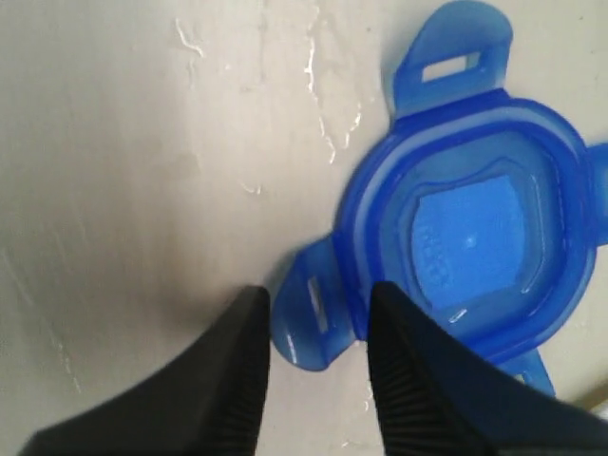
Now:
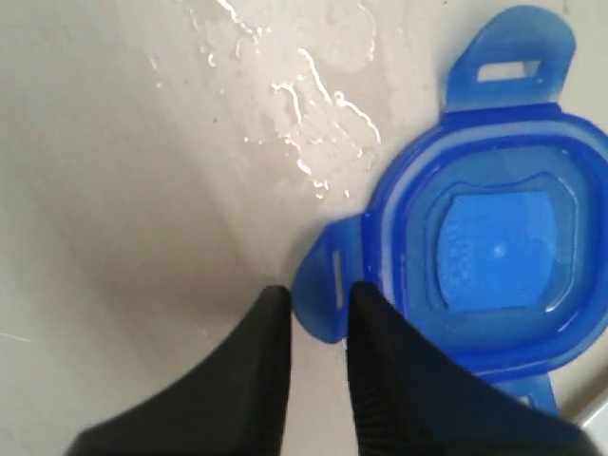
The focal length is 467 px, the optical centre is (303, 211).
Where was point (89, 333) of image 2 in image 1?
[167, 197]
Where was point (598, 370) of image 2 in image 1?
[569, 402]
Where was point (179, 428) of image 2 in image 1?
on the gripper
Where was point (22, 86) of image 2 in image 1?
out of view
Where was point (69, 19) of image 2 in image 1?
out of view
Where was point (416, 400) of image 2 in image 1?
on the gripper
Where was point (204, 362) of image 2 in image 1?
on the gripper
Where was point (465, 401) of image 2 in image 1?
on the gripper
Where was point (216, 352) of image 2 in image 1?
on the gripper
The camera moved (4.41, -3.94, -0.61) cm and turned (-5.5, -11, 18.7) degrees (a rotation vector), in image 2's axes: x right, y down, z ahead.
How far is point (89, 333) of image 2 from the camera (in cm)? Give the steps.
Match in image 1: (167, 197)
Lens distortion: small
Without the rotation = (167, 197) rotated by (5.5, 11, -18.7) degrees = (254, 183)
Parallax in x = 254 - 89 = 165 px
Pixels from centre = 254 - 303 = -49 px
Depth = (focal length · move right - pixels from centre · move ahead) / parallax = (467 · 4.41 - (-49) · (-0.61)) / 165 = (2059.47 - 29.89) / 165 = 2029.58 / 165 = 12.3 cm
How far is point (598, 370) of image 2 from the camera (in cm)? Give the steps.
Match in image 1: (569, 402)
Lens distortion: small
Without the rotation = (569, 402) rotated by (5.5, 11, -18.7) degrees = (742, 256)
Parallax in x = 742 - 598 = 144 px
Pixels from centre = 742 - 303 = 439 px
Depth = (focal length · move right - pixels from centre · move ahead) / parallax = (467 · 4.41 - 439 · (-0.61)) / 144 = (2059.47 - (-267.79)) / 144 = 2327.26 / 144 = 16.2 cm
